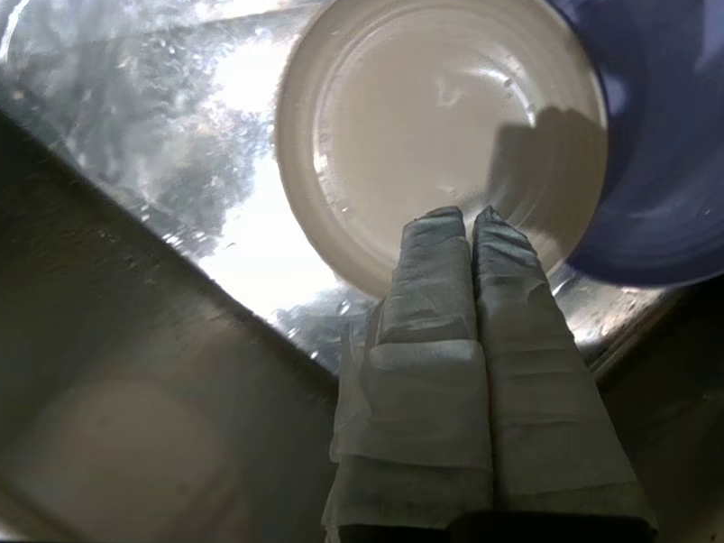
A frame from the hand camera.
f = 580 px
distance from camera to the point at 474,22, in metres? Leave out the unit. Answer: 0.283
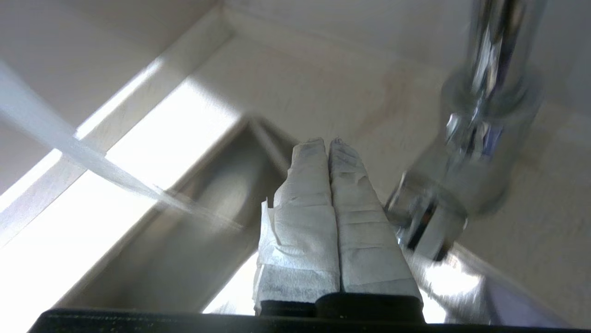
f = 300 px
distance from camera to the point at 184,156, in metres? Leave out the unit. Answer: 0.320
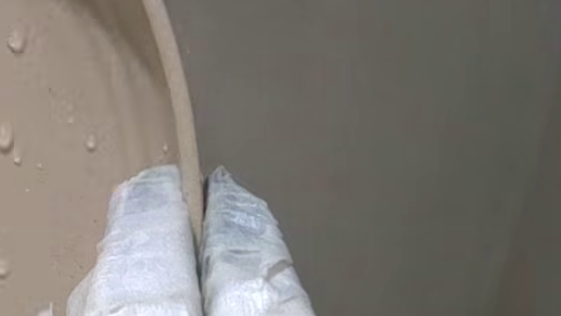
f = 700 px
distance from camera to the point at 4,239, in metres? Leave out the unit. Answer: 0.149
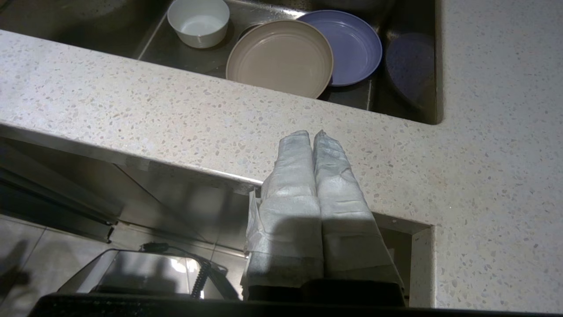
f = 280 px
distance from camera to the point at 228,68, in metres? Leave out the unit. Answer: 0.505
